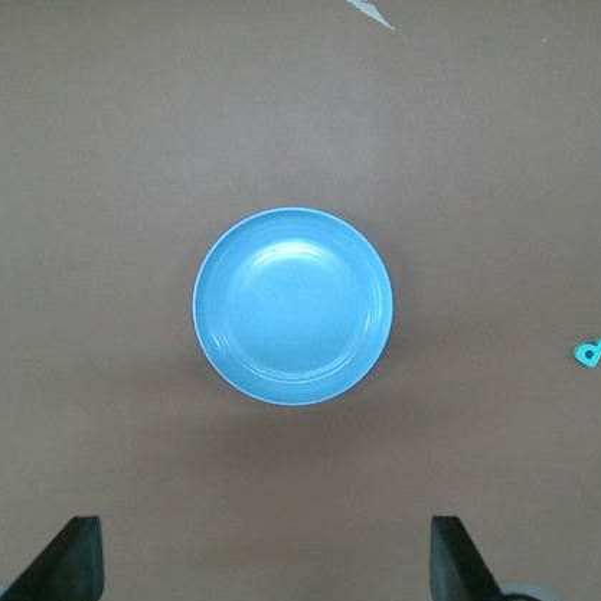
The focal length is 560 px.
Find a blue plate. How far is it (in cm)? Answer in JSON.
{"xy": [291, 304], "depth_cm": 56.9}
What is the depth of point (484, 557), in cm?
62.0
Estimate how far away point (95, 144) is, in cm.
54.6
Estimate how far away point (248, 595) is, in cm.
62.3
